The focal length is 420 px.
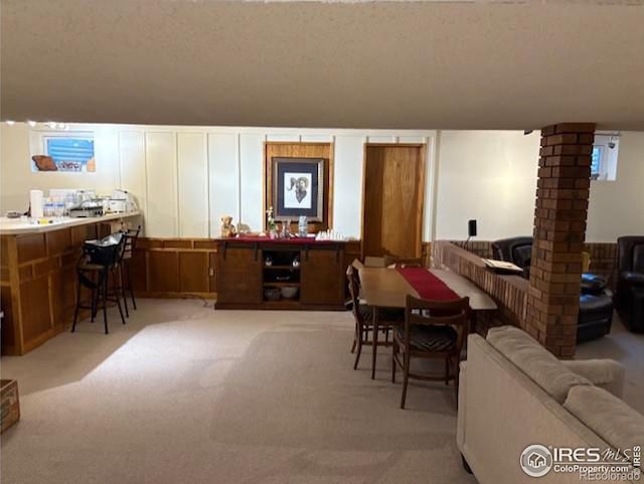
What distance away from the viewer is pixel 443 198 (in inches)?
220

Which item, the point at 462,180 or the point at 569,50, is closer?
the point at 569,50

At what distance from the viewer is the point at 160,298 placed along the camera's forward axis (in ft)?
18.9

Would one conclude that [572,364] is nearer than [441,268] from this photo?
Yes

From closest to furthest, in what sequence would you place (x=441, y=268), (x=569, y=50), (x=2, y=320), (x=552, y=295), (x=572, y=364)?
(x=569, y=50), (x=572, y=364), (x=552, y=295), (x=2, y=320), (x=441, y=268)

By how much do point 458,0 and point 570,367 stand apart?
1871mm

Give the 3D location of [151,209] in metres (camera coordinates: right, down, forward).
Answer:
(-2.30, -0.43, 5.70)

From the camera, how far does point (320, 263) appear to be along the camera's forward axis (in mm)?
5258

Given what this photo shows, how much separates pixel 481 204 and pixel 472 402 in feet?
12.9

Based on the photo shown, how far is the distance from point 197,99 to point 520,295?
253 cm

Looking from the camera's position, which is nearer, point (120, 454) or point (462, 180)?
point (120, 454)

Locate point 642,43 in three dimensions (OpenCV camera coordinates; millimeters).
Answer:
(829, -513, 1091)

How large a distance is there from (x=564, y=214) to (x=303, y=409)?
7.03 ft

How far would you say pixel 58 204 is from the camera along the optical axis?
4801 mm

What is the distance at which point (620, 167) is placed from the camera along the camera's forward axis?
5.49 m

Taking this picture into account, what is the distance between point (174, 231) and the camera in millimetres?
5727

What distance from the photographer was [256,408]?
2.95 meters

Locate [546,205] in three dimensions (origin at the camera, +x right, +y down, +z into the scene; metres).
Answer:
(1.47, -0.24, 2.76)

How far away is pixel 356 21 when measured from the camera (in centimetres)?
97

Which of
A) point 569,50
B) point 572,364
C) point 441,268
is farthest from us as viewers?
point 441,268

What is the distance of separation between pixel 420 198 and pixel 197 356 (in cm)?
343

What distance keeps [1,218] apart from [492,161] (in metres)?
5.86

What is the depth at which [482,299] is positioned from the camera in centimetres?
325
